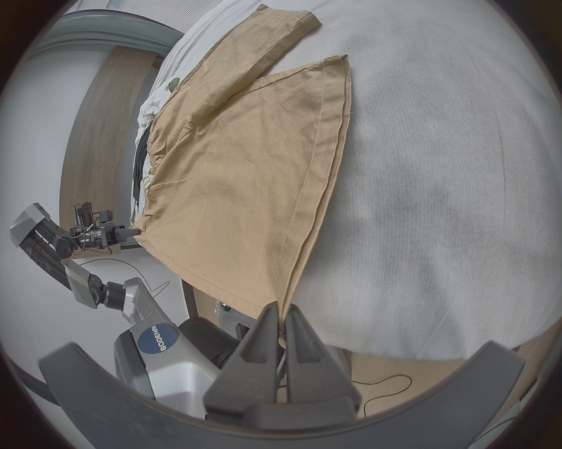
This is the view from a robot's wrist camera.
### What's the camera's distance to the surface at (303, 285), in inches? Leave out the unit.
5.6

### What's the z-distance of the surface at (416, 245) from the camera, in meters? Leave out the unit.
0.088

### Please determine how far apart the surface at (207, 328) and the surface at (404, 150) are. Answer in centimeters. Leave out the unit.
41.5

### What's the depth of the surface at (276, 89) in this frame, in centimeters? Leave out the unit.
13.7

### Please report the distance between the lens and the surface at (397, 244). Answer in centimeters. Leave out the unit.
9.6

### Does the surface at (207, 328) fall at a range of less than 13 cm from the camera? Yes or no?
no

